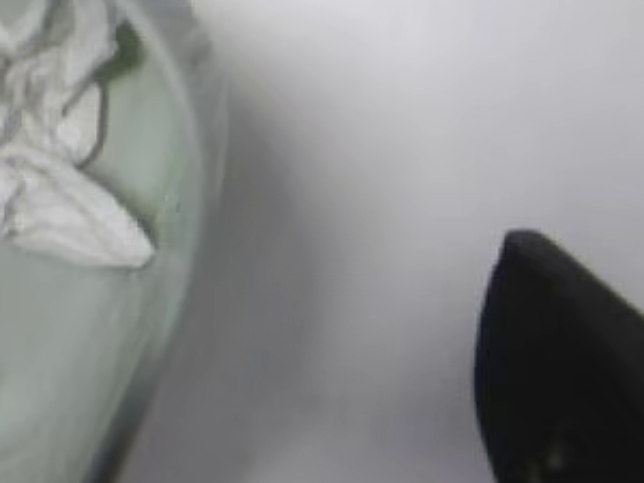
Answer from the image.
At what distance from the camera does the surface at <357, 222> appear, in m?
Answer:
~0.24 m
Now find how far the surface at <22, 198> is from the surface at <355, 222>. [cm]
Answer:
~7 cm
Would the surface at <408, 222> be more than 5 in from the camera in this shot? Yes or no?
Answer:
yes
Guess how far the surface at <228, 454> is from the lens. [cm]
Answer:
~25 cm
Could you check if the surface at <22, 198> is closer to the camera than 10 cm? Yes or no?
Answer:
no
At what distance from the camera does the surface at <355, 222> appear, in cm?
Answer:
~24 cm
